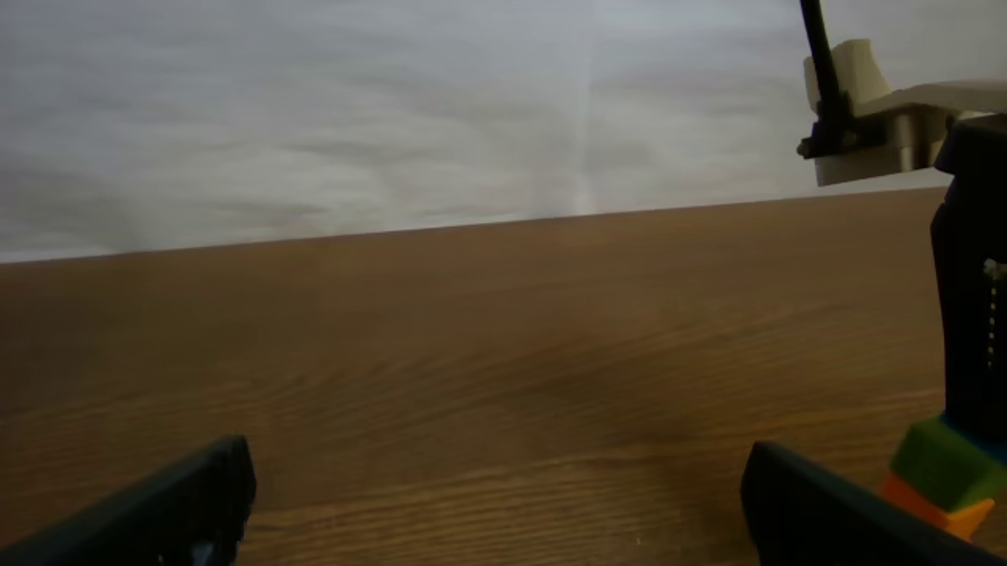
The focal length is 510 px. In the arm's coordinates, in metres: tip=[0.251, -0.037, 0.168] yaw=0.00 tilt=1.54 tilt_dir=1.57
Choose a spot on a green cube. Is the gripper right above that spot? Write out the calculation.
Green cube: at (952, 472)
Spot straight below the gripper: below the image
Gap right in the image ≈ 0.186 m
Gap up in the image ≈ 0.093 m
Image right, in the arm's axes = (cos(yaw), sin(yaw)) = (cos(0.00), sin(0.00)) = (1.000, 0.000)
Image up, in the arm's axes = (-sin(yaw), cos(yaw)) = (0.000, 1.000)
Move = gap right × image right + gap up × image up = 0.186 × (1.000, 0.000) + 0.093 × (0.000, 1.000) = (0.186, 0.093) m
Goal = tip + move = (0.251, -0.037) + (0.186, 0.093) = (0.437, 0.056) m
Length of the move = √(0.186² + 0.093²) = 0.208 m
Lined up (within 0.02 m)? 0.208 ≥ 0.02, so no
